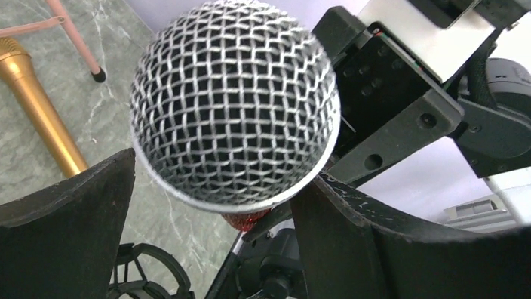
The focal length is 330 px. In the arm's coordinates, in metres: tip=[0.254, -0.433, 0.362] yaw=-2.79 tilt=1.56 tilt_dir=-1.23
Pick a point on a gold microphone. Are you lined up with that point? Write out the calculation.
Gold microphone: pixel (37, 106)
Going straight down, the gripper lands at: (37, 282)
Gap right in the image: about -0.074 m
Gap up in the image: about 0.192 m
Image right, in the arm's axes = (cos(yaw), sin(yaw)) = (cos(-2.79), sin(-2.79)) = (-0.939, -0.344)
Image up, in the arm's axes = (-sin(yaw), cos(yaw)) = (0.344, -0.939)
Move = gap right * image right + gap up * image up = -0.074 * (-0.939, -0.344) + 0.192 * (0.344, -0.939) = (0.136, -0.155) m
New position = tip + move = (0.254, -0.433) + (0.136, -0.155) = (0.390, -0.588) m
Length of the move = sqrt(0.136^2 + (-0.155)^2) = 0.206 m
Lined up (within 0.02 m)? 0.206 >= 0.02, so no
